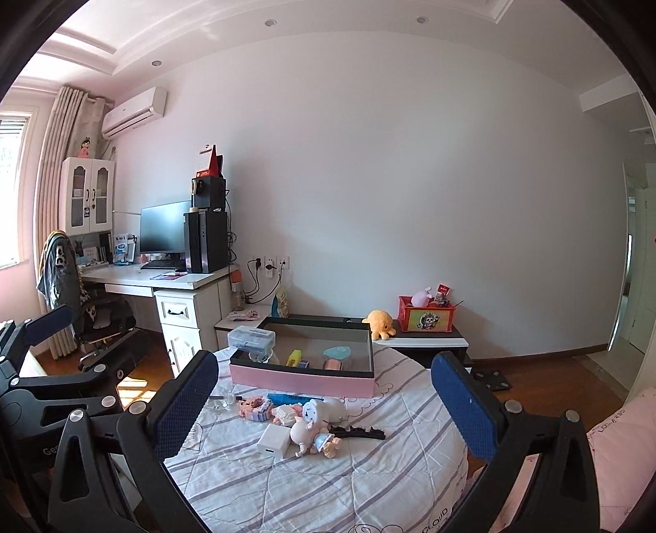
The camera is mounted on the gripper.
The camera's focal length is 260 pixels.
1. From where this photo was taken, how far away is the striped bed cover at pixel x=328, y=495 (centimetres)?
21.6 cm
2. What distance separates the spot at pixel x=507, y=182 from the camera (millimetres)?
1415 mm
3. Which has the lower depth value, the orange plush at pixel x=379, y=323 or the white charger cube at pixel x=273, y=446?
The white charger cube
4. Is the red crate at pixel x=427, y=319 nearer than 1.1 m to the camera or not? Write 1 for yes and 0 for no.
0
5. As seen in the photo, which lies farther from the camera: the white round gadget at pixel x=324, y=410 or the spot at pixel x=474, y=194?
The spot at pixel x=474, y=194
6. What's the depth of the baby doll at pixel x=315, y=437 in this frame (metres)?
0.298 m
